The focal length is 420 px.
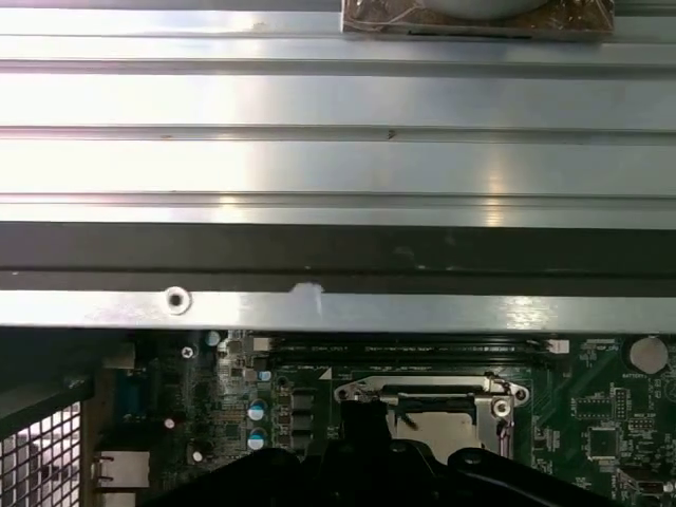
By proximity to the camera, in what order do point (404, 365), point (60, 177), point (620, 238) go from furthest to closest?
point (60, 177)
point (404, 365)
point (620, 238)

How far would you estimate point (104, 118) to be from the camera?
9.74 inches

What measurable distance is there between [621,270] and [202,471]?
216 millimetres

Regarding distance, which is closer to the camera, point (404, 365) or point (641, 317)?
point (641, 317)

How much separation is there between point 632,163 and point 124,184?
0.306m

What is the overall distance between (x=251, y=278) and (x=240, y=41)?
22.6cm

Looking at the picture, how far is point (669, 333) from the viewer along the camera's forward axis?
74 mm

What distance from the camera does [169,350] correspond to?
0.220m

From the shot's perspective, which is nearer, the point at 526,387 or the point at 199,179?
the point at 526,387

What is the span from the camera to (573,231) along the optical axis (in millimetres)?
73

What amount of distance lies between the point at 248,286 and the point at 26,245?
3.9cm

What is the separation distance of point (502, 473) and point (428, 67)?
22.7 centimetres

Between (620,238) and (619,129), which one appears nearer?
(620,238)

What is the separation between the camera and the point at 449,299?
2.88 inches

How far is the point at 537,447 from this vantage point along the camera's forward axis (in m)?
0.220

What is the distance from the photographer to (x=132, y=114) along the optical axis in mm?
248

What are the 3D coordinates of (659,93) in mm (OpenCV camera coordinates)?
(199, -101, 254)

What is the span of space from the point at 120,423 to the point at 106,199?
12.8 centimetres

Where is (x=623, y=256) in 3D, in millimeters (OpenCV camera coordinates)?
(51, 0, 73)

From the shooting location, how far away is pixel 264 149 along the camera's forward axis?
25.1cm

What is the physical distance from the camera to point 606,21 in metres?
0.245

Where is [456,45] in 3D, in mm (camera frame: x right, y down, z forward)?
(73, -128, 251)

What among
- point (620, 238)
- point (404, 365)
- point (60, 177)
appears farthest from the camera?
point (60, 177)
